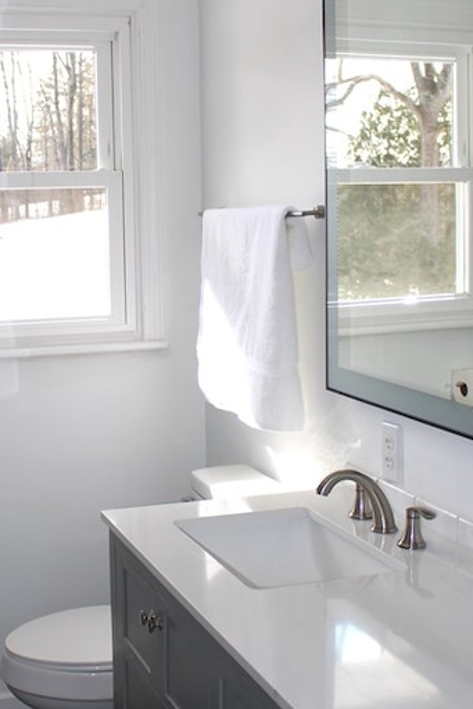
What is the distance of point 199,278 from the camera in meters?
3.25

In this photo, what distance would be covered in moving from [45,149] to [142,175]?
0.96ft

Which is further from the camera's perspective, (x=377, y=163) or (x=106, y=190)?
(x=106, y=190)

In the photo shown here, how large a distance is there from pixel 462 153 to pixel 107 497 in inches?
68.2

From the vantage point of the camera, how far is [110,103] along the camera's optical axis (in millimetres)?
3180

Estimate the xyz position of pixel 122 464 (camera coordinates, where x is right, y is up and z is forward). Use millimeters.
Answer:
(-341, -328, 3243)

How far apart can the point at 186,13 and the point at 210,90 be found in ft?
0.83

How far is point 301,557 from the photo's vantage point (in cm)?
229

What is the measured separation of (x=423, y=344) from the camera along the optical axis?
2.06 metres

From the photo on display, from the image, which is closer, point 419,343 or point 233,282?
point 419,343

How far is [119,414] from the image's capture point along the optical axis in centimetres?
322

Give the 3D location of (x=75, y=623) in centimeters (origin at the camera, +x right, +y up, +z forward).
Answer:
(-41, -68, 275)

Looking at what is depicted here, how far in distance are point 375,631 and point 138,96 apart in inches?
76.8

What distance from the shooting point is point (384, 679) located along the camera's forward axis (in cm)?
149

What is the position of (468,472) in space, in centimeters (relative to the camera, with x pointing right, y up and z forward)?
(42, -21, 201)

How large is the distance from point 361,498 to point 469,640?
59 cm

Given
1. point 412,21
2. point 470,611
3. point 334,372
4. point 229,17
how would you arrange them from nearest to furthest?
point 470,611
point 412,21
point 334,372
point 229,17

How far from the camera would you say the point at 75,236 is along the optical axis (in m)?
3.18

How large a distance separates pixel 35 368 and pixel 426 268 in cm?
143

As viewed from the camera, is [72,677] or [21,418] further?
[21,418]

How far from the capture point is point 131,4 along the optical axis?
308 cm

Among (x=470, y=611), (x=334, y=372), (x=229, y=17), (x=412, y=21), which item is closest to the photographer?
(x=470, y=611)

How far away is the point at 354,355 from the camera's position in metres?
2.33
